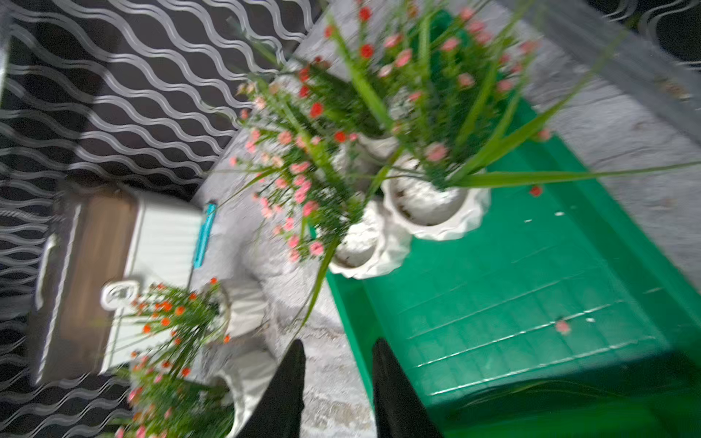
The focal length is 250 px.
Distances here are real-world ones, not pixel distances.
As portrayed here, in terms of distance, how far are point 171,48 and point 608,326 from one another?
2.099 ft

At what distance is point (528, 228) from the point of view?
9.32 inches

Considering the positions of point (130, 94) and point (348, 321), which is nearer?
point (348, 321)

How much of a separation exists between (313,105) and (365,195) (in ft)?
0.272

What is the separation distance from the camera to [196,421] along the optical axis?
320 millimetres

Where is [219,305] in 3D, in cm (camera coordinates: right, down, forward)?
(-18.4, 12.7, 37.2)

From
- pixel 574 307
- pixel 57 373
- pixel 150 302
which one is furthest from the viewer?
pixel 57 373

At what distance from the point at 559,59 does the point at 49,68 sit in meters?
0.665

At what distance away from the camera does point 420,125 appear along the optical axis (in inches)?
6.58

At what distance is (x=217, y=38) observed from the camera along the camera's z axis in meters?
0.418

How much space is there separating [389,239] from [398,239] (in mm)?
16

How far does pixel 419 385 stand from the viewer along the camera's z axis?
10.90 inches

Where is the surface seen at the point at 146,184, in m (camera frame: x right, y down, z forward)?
(-0.456, -0.067, 0.575)

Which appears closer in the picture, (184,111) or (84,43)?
(84,43)

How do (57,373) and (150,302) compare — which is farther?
(57,373)

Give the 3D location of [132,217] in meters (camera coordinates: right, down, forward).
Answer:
(-0.401, 0.004, 0.471)

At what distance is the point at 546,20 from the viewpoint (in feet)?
0.799

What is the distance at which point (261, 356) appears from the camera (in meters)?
0.408

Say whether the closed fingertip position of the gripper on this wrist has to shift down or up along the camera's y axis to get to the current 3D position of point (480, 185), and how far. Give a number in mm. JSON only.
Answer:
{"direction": "up", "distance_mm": 69}

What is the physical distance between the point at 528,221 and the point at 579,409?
15.1cm

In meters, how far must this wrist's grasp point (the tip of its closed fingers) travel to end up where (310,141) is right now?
0.145

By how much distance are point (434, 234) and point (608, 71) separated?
0.671ft

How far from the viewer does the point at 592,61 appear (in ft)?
0.726

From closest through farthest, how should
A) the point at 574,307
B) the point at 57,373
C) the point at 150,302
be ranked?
the point at 574,307 → the point at 150,302 → the point at 57,373

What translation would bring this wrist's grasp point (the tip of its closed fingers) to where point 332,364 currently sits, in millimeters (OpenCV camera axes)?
(-13, 145, 249)

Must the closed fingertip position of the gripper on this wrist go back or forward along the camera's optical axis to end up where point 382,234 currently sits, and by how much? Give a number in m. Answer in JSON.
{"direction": "forward", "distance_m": 0.137}

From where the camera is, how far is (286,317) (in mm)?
398
